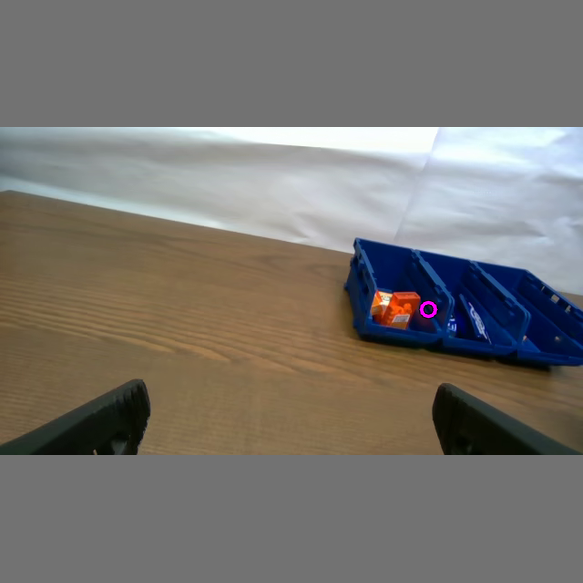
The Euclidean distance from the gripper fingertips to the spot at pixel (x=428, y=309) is 35.3 centimetres.
